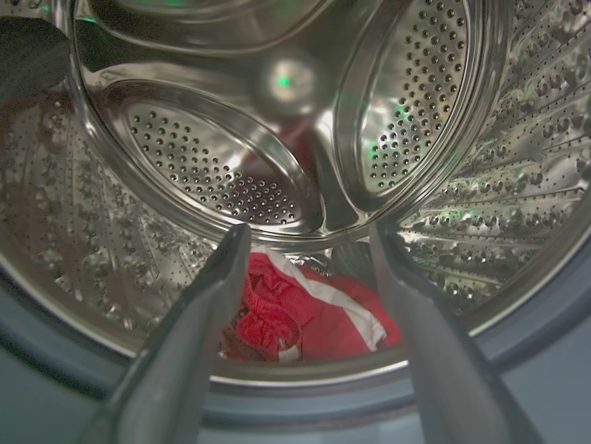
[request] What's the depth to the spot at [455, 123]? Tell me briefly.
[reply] Roughly 416 mm.
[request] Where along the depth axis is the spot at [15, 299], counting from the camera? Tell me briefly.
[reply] Maybe 157 mm.
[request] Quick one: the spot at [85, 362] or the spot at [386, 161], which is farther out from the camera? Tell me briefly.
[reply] The spot at [386, 161] is farther.
